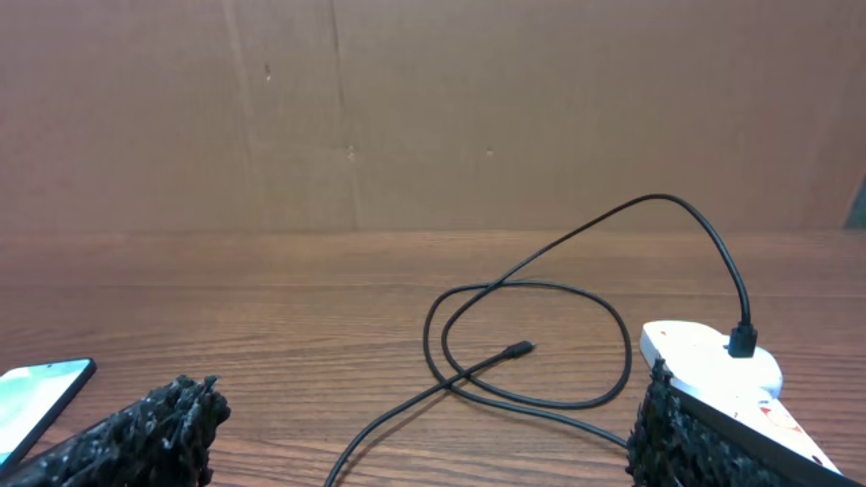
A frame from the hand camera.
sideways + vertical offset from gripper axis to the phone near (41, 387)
left: 32.9 centimeters, down: 19.3 centimeters
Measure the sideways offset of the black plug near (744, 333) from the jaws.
right: 20.2 centimeters
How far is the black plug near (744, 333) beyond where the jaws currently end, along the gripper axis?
16.0 centimeters
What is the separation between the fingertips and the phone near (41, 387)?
43.5 centimeters
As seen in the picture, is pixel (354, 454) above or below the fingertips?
below
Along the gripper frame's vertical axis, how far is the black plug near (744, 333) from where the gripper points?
down: 9.9 centimeters
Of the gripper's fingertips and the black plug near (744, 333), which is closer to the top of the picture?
the black plug near (744, 333)
